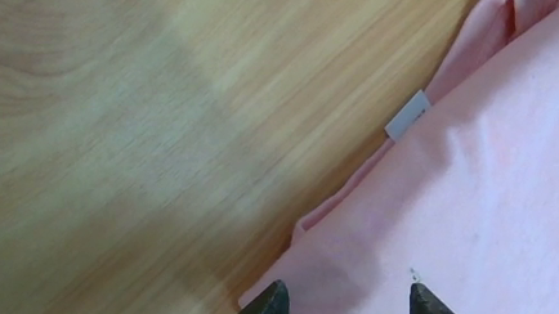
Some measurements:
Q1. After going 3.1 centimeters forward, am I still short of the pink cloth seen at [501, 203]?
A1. yep

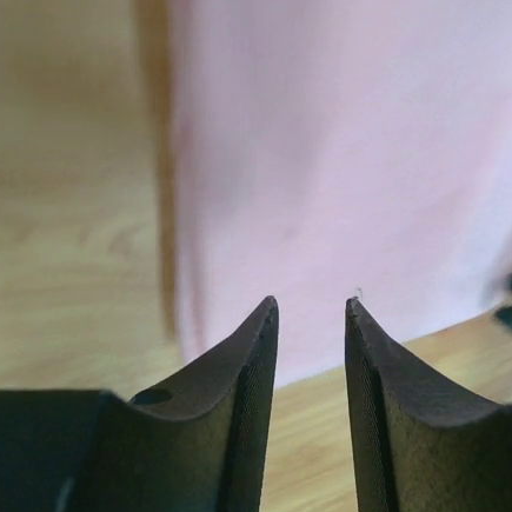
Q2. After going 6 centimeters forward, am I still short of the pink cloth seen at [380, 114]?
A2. yep

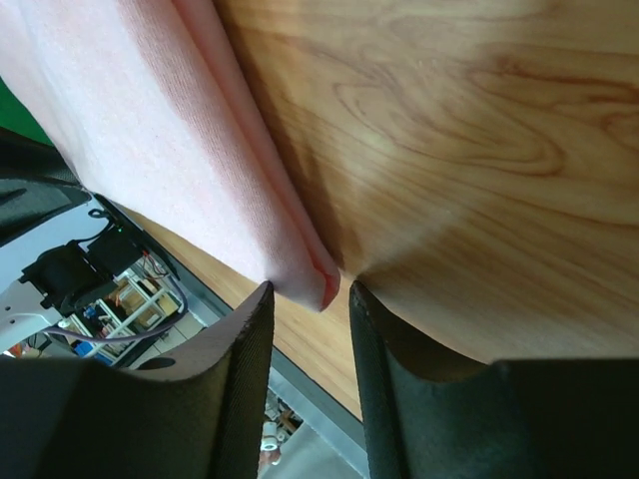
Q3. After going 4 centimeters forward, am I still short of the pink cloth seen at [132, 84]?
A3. nope

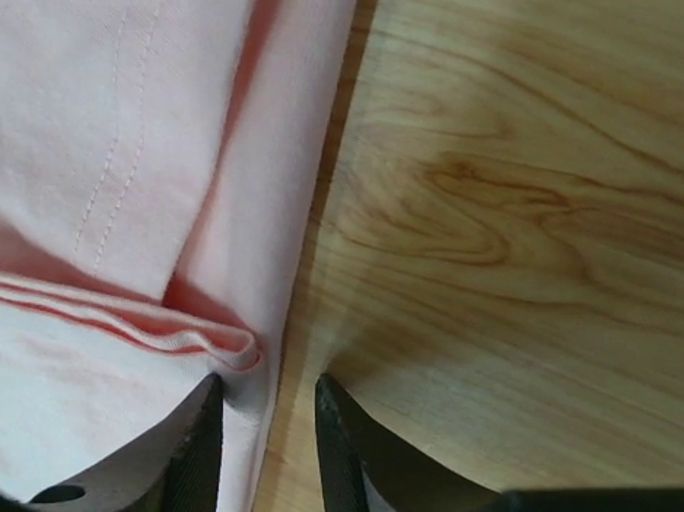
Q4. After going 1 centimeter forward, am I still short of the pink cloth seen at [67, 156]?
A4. yep

